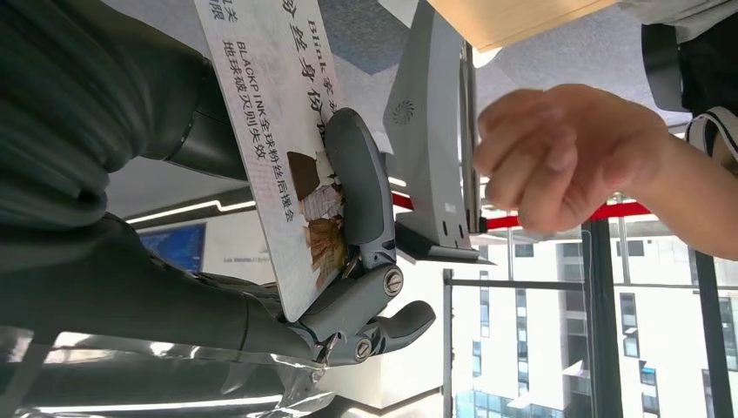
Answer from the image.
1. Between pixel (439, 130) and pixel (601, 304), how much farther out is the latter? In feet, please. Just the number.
5.7
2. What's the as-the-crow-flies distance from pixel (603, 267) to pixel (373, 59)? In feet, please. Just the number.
8.5
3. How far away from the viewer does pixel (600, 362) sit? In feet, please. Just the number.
9.8
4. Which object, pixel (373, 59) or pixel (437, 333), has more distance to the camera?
pixel (437, 333)
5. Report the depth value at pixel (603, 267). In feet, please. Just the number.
10.2
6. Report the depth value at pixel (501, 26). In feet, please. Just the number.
1.6
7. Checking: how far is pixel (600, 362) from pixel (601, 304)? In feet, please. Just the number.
1.5
